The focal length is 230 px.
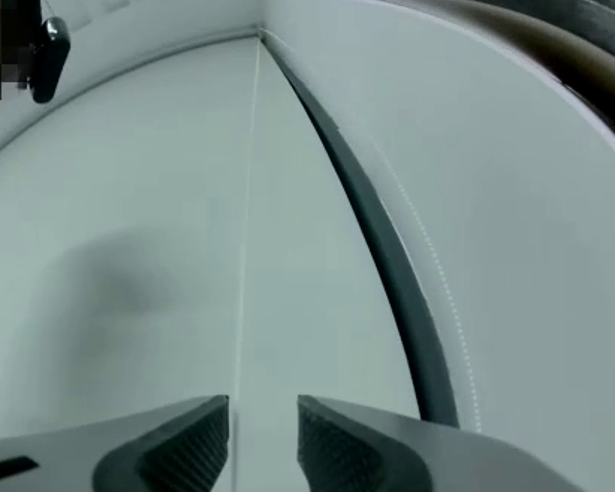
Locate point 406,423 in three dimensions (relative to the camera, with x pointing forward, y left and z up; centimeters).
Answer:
(6.4, -3.8, -6.0)

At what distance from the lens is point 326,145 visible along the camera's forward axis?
17.33 inches

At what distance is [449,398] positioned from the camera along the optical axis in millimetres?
205

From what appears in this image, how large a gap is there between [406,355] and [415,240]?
0.139m

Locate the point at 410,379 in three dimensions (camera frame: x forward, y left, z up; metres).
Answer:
(0.231, -0.127, -0.147)

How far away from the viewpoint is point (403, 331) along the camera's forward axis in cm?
25.9

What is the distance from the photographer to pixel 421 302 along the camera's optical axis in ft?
0.879

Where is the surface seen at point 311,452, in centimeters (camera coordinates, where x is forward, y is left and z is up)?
(7.6, -0.7, -9.0)

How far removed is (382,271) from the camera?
302 millimetres

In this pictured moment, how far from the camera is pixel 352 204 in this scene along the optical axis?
0.365 meters

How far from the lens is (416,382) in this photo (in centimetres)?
22.7

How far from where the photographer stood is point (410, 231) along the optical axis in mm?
290

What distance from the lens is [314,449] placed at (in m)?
0.074
